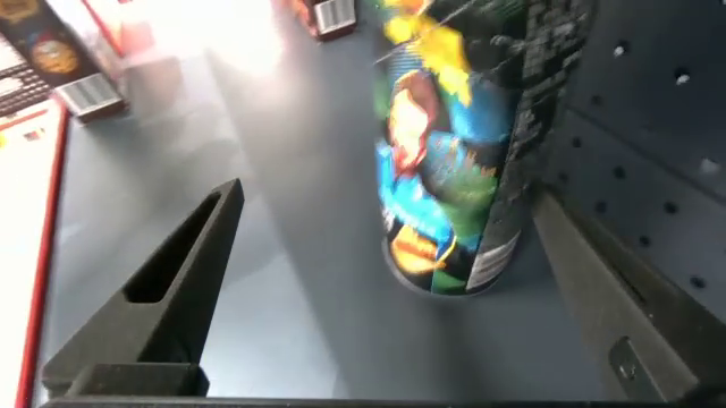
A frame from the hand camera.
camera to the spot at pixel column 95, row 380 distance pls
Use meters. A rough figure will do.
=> 0.06 meters
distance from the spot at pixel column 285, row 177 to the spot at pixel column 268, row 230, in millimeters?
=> 45 millimeters
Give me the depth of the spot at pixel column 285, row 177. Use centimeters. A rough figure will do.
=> 27 centimeters
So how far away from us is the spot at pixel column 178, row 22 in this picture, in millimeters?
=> 458 millimeters
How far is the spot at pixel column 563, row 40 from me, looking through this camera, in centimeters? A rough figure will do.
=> 10 centimeters
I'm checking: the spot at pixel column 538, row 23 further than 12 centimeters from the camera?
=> no
